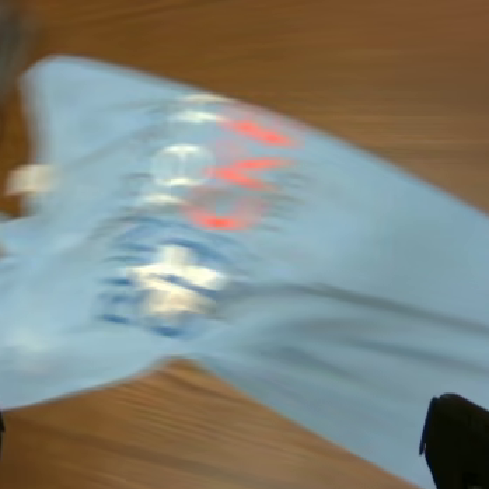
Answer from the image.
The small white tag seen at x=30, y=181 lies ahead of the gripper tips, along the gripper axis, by 37.5 centimetres.
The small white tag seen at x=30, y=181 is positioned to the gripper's left.
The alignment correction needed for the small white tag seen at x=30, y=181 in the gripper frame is 18.7 centimetres to the left and 5.6 centimetres down.
